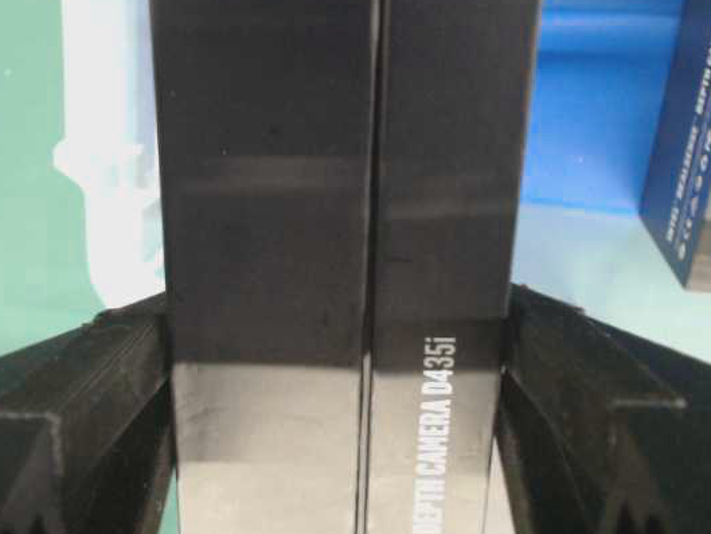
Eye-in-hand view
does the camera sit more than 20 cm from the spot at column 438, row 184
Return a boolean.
false
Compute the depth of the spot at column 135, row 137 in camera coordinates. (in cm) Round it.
around 29 cm
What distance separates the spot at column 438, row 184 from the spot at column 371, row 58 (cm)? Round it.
around 2 cm
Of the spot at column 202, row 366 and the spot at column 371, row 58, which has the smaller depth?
the spot at column 371, row 58
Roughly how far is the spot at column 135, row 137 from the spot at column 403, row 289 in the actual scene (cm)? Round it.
around 19 cm
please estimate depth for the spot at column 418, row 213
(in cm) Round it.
around 12 cm
